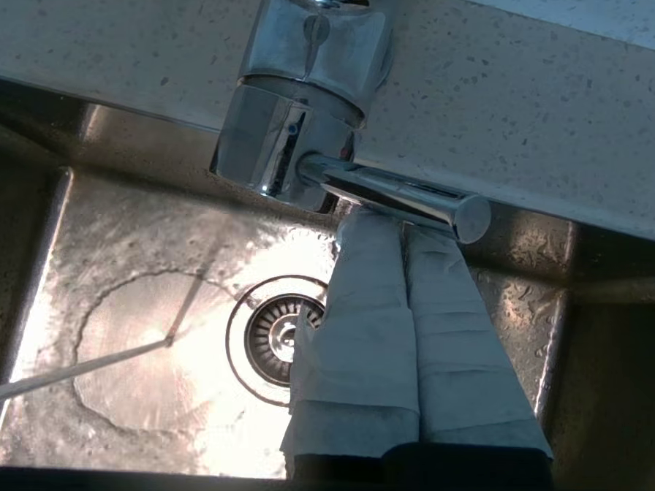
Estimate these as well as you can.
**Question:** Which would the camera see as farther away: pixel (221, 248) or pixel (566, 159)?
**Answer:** Pixel (221, 248)

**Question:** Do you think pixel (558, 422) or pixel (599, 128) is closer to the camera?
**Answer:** Pixel (599, 128)

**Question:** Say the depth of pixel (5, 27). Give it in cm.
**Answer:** 20.4cm

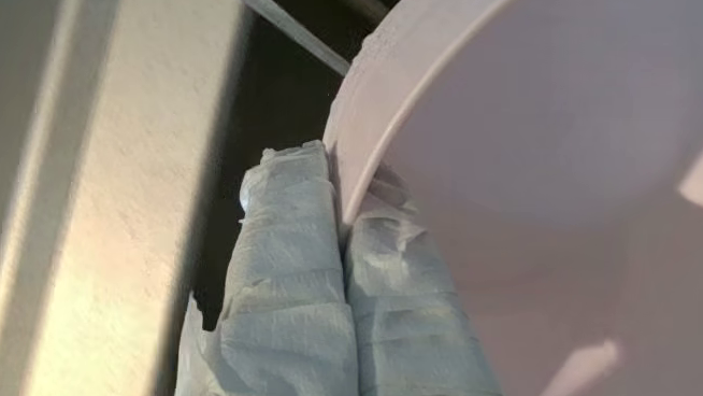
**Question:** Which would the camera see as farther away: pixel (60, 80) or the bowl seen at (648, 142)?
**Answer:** Pixel (60, 80)

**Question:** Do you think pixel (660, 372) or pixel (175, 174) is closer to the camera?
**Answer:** Pixel (660, 372)

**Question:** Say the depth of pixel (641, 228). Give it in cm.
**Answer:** 19.9cm

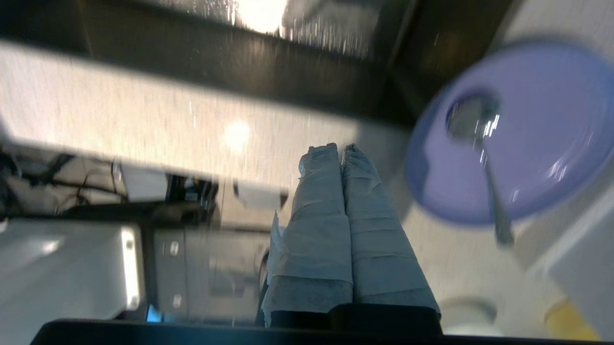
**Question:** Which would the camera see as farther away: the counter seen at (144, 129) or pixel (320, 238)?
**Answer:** The counter seen at (144, 129)

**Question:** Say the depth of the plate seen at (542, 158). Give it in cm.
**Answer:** 32.5cm

